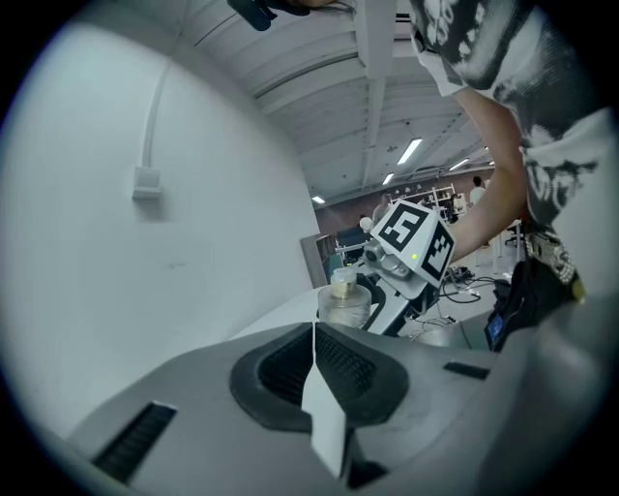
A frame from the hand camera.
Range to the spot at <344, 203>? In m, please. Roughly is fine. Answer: 4.50
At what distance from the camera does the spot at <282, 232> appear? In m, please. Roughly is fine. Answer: 1.10
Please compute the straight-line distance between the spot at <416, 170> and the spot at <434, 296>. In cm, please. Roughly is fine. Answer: 546
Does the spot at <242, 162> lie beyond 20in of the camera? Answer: Yes
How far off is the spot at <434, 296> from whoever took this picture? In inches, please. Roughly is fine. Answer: 6
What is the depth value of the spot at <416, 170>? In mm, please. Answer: 3758
